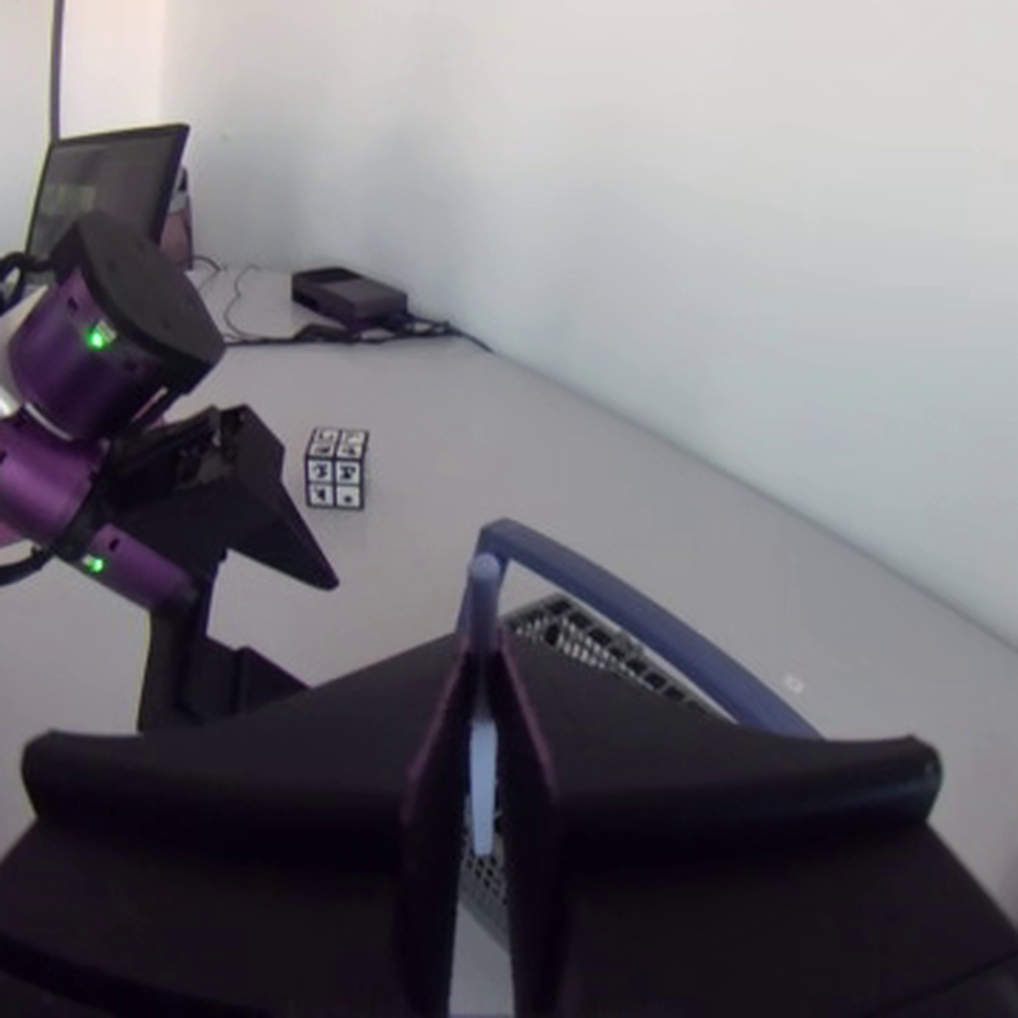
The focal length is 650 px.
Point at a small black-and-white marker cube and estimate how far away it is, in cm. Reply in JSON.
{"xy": [337, 442], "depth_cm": 64.3}
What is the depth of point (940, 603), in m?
0.602
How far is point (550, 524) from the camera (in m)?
0.667
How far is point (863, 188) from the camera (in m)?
0.560
